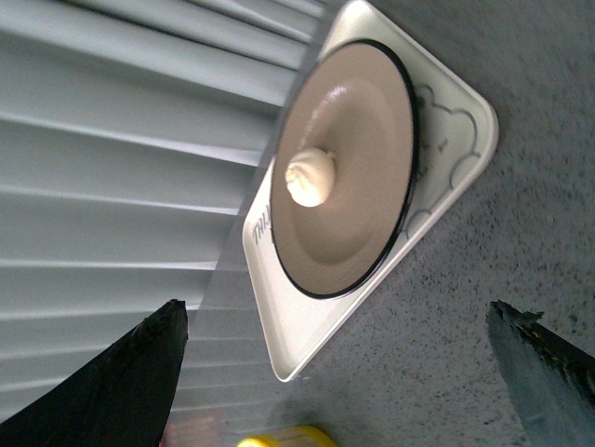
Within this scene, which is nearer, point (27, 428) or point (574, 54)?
point (27, 428)

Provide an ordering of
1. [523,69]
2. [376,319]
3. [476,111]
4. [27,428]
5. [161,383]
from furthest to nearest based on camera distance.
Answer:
[376,319] → [476,111] → [523,69] → [161,383] → [27,428]

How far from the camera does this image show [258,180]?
0.615m

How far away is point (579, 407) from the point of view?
0.071 metres

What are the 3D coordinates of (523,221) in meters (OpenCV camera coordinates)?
(0.135, -0.004, 0.220)

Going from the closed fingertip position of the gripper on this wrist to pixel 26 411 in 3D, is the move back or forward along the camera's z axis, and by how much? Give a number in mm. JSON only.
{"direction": "back", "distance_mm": 40}

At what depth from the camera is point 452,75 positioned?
0.266 meters

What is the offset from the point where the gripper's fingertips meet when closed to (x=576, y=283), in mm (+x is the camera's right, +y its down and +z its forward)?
(139, 7, 93)

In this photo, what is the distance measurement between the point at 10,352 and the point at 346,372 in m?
0.794

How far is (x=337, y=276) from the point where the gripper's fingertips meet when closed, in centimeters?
21.4

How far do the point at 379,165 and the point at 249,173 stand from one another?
41.3 centimetres

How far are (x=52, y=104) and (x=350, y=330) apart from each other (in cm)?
45.3

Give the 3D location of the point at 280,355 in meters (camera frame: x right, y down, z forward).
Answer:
(-0.022, 0.160, 0.467)

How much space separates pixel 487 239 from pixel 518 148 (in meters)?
0.059

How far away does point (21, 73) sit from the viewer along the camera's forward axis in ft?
1.431

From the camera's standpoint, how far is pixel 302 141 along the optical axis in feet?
1.310

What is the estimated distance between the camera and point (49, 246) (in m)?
0.628

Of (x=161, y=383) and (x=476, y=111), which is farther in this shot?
(x=476, y=111)

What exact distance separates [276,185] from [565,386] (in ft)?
1.219

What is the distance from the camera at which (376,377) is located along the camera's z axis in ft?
1.059

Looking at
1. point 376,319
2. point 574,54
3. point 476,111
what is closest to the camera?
point 574,54

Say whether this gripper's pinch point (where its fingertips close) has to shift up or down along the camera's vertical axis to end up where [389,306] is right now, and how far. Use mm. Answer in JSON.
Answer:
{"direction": "down", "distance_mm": 45}

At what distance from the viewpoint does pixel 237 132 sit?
0.576 meters

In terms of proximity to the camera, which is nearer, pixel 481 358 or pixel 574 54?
pixel 574 54

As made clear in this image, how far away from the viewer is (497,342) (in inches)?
3.78

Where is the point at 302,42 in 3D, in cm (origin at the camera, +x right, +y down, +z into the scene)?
(0.6, -24.4, 48.4)

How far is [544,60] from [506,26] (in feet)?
0.135
